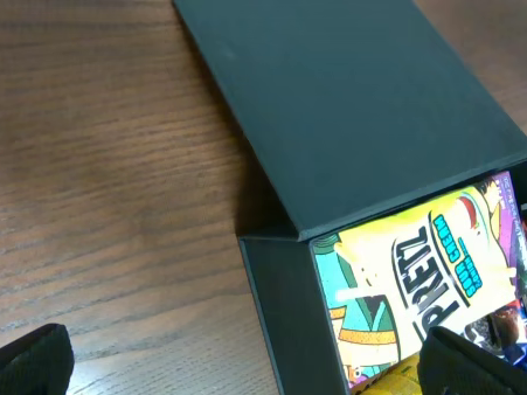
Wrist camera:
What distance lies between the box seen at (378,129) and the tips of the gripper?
17.4 cm.
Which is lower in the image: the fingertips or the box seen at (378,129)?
The fingertips.
